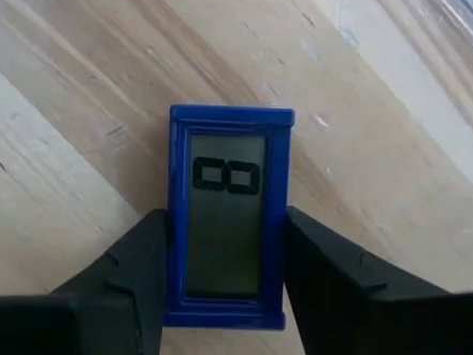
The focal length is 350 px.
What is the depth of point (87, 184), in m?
0.102
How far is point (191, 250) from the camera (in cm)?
9.5
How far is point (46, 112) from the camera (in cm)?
10.0
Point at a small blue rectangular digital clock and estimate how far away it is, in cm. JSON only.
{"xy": [229, 143], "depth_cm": 9.4}
